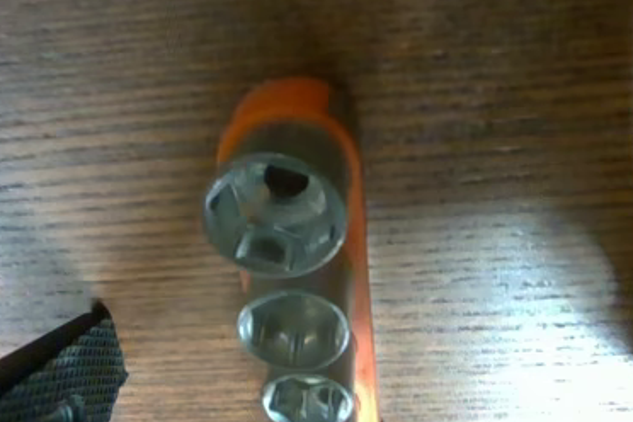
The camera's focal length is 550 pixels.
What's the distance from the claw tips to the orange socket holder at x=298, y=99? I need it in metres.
0.05 meters
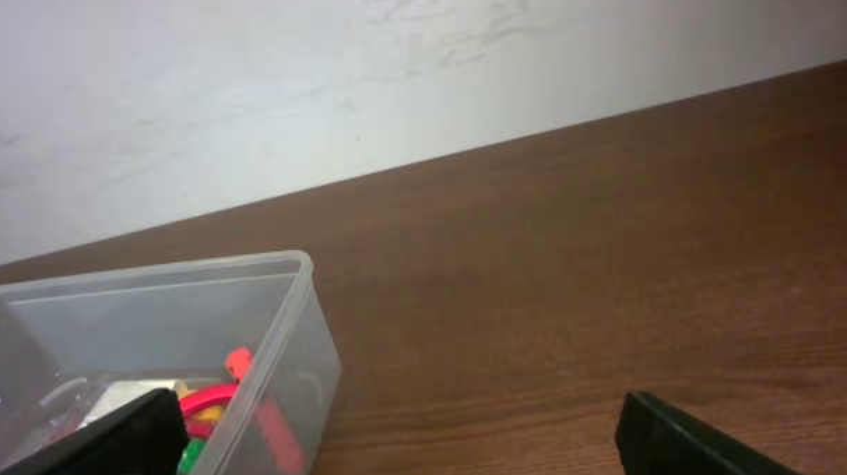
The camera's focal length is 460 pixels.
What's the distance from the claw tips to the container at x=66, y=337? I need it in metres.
0.41 meters
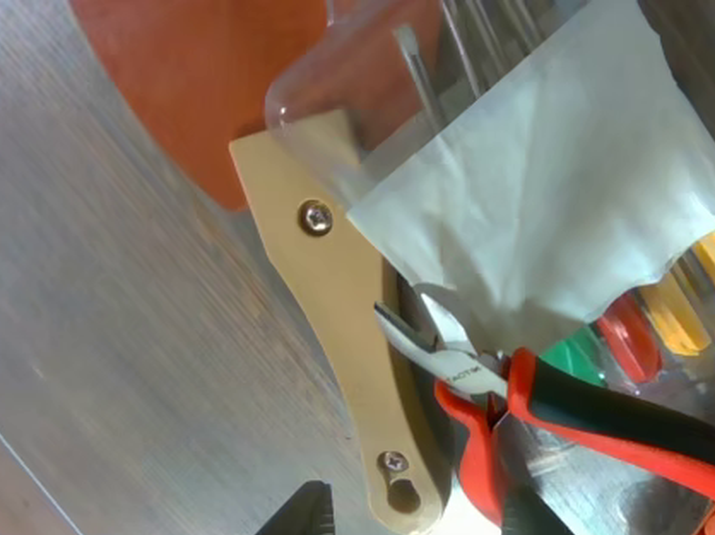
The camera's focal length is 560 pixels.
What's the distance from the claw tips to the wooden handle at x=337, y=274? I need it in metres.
0.07 meters
